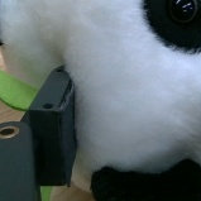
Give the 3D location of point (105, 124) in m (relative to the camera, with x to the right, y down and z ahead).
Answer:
(0.002, 0.007, 0.078)

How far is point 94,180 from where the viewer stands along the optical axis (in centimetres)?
8.2

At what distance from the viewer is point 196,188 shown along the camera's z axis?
76mm

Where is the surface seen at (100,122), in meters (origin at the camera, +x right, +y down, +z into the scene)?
(0.000, 0.006, 0.079)

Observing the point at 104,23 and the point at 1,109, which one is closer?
the point at 104,23

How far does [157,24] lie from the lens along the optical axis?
76 mm

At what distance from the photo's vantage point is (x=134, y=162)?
8.0 centimetres

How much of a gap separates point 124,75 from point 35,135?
28 millimetres

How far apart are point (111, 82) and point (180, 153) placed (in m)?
0.029

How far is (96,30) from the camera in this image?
0.252 ft

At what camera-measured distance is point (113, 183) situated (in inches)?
3.06

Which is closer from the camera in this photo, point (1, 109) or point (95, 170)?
point (95, 170)

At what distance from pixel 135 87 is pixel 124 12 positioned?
2.3cm

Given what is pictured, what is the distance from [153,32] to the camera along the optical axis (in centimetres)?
7.7

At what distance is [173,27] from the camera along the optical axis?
0.076 meters

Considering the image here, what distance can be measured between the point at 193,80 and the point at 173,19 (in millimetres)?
18

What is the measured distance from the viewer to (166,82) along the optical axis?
7.4cm

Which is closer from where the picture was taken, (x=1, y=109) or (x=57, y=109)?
(x=57, y=109)

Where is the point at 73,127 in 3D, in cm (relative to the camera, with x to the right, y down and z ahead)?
(-0.8, 0.8, 8.3)

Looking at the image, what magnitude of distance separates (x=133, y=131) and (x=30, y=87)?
0.063 metres
